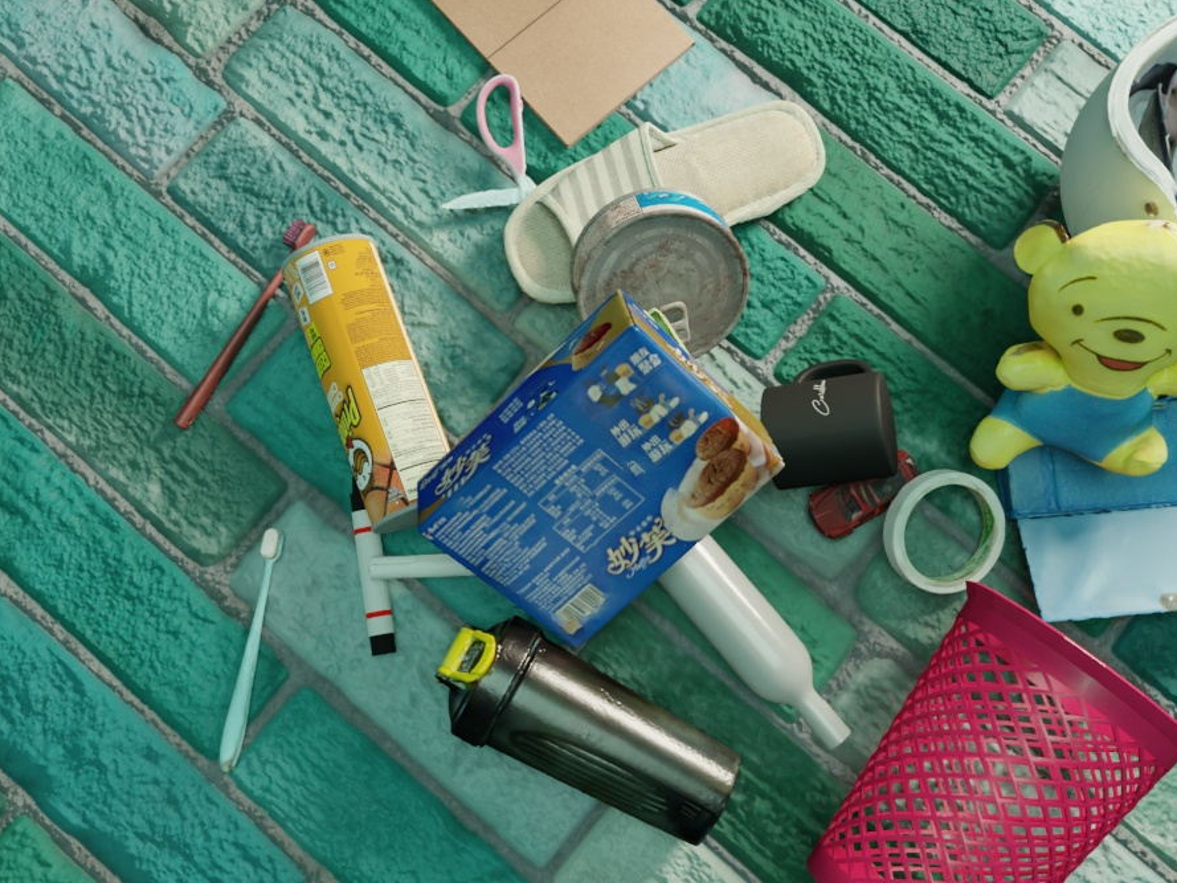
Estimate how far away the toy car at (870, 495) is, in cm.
93.0
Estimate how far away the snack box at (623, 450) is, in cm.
84.0
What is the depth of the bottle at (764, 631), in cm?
89.7
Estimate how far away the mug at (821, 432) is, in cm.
91.5
